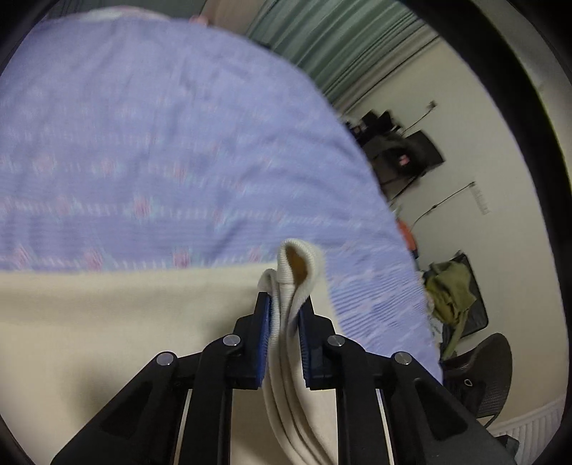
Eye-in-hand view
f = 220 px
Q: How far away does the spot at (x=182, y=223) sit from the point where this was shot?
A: 0.215 m.
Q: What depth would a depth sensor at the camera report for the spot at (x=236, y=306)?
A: 0.211 m.
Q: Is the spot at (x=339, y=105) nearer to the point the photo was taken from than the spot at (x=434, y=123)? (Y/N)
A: N.
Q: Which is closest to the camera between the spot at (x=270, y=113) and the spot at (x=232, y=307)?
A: The spot at (x=232, y=307).
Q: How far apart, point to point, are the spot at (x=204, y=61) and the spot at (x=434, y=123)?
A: 2.249 m.
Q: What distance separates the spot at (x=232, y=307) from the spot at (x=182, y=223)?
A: 0.102 m.
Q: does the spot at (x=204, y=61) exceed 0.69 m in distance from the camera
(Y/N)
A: N.
